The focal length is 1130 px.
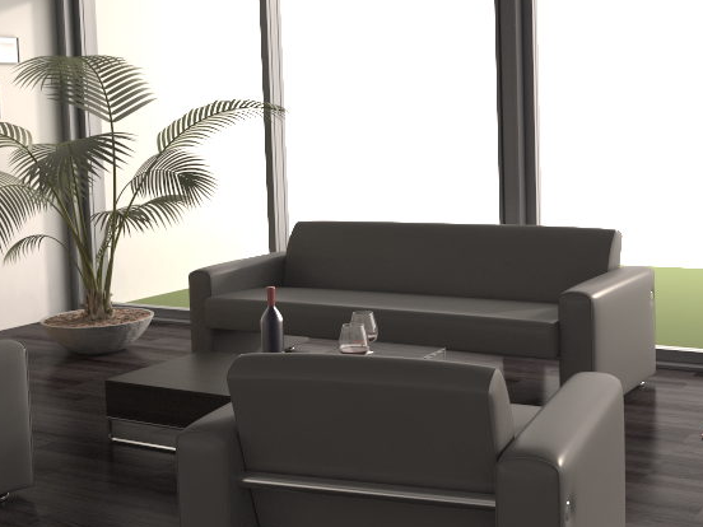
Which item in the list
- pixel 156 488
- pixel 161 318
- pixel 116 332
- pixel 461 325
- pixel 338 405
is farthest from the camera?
pixel 161 318

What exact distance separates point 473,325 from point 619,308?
0.62 metres

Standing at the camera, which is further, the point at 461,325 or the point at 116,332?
the point at 116,332

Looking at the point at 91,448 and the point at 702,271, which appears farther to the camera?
the point at 702,271

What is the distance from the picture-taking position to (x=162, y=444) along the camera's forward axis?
14.8 feet

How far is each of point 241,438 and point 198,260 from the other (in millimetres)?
6044

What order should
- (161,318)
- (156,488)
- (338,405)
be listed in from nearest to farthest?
(338,405) < (156,488) < (161,318)

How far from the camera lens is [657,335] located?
6239 mm

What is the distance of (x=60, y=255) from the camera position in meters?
7.50

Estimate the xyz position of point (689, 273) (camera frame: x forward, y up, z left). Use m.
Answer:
(8.48, -0.07, -2.55)

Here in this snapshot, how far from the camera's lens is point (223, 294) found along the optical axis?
18.2 feet

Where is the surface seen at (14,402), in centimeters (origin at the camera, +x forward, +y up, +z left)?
(386, -47, 114)

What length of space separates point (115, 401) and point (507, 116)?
8.15ft

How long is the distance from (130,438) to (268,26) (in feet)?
9.47

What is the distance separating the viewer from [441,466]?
255cm

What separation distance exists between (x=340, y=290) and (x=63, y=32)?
119 inches

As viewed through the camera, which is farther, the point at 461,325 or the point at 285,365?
the point at 461,325

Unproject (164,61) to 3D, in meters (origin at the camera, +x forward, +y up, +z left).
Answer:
(8.26, 1.49, 1.37)

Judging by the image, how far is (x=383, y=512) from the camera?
2671 mm

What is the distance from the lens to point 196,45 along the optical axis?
8549mm

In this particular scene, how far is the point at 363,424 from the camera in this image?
8.46 feet

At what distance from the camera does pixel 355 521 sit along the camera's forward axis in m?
2.71

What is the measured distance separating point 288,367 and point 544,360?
330 cm
